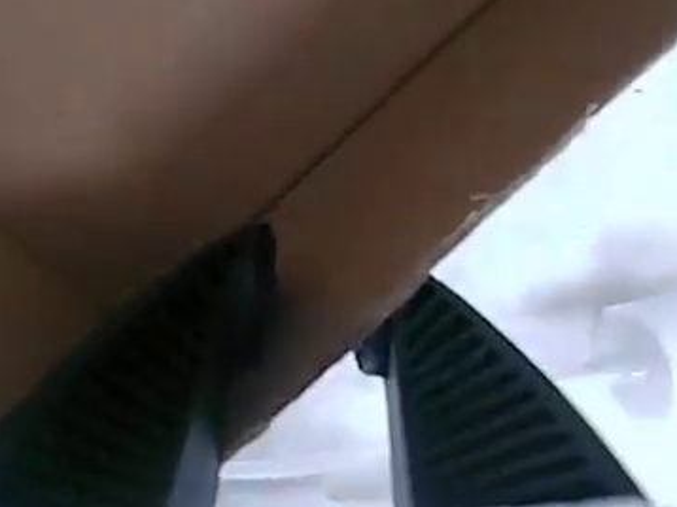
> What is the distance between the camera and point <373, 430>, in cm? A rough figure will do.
18 centimetres.
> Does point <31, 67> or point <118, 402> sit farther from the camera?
Point <31, 67>.
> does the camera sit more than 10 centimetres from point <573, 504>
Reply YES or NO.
NO.
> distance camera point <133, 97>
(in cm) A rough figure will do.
15 centimetres.
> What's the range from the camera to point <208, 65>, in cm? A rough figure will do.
15 centimetres.
